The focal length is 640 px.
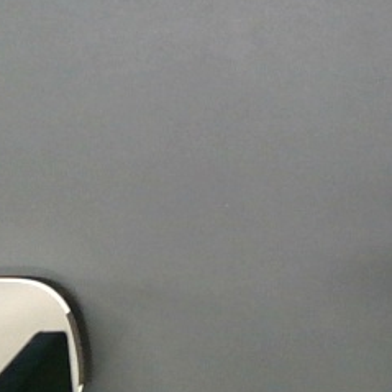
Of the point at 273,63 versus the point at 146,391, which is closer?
the point at 273,63

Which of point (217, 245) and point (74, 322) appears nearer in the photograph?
point (217, 245)

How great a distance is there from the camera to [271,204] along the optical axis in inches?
21.53

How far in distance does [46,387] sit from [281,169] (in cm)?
40.7

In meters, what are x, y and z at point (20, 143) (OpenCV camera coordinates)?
(-0.156, -0.049, 0.604)

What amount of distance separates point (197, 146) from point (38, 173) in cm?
15.3

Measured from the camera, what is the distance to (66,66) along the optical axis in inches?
22.60

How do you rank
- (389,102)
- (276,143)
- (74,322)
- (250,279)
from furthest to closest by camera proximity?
(74,322)
(250,279)
(276,143)
(389,102)

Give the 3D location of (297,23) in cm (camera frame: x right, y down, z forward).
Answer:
(8.2, -14.1, 50.4)

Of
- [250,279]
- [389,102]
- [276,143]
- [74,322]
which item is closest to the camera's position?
[389,102]

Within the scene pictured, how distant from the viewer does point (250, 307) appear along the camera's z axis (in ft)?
1.887

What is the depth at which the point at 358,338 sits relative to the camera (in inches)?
21.71

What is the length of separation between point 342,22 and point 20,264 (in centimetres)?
37.1

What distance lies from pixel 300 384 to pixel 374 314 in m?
0.095

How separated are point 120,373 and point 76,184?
182 millimetres

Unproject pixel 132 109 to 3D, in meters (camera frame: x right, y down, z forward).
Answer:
(-0.054, -0.076, 0.565)

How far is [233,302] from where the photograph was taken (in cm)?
57.9

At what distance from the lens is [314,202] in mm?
535

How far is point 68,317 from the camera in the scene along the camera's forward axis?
0.612m

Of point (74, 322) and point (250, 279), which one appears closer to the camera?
point (250, 279)

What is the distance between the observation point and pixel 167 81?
54.9cm

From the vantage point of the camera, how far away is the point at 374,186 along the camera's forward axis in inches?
20.33

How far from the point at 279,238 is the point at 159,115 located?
0.148 meters
